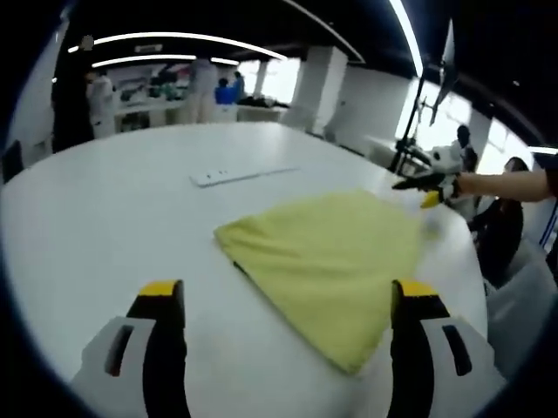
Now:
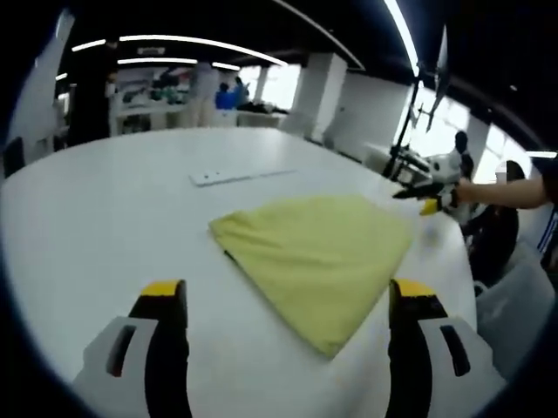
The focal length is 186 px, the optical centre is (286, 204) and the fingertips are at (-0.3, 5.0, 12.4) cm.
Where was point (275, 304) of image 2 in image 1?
[286, 315]
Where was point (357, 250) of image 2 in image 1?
[370, 252]
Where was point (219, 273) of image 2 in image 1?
[227, 284]
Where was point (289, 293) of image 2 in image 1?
[303, 304]
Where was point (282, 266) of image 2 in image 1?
[296, 277]
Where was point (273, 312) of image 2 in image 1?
[285, 324]
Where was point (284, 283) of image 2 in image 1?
[298, 295]
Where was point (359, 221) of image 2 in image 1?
[370, 220]
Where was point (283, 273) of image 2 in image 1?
[299, 286]
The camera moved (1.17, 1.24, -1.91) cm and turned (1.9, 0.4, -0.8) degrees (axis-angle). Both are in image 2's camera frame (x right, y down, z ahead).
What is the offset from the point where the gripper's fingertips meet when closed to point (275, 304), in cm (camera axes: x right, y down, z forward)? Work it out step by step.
Match in image 1: (286, 315)
Lens distortion: too large to triangulate
Depth by eye ≈ 15.7 cm
Right of the camera ≈ -1.1 cm
Down from the camera ≈ 9.4 cm
From the fingertips = (right, down, depth) − fingertips = (-1.1, 9.4, 15.7) − (-0.3, 5.0, 12.4) = (-0.8, 4.4, 3.3) cm
If I closed now, would that point be between the fingertips? no
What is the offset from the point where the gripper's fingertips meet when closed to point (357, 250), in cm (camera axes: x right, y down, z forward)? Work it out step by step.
Match in image 1: (370, 252)
Lens distortion: too large to triangulate
Depth by eye ≈ 26.2 cm
Right of the camera ≈ 10.9 cm
Down from the camera ≈ 7.0 cm
From the fingertips = (right, down, depth) − fingertips = (10.9, 7.0, 26.2) − (-0.3, 5.0, 12.4) = (11.2, 2.0, 13.8) cm
If I closed now, would that point be between the fingertips? no
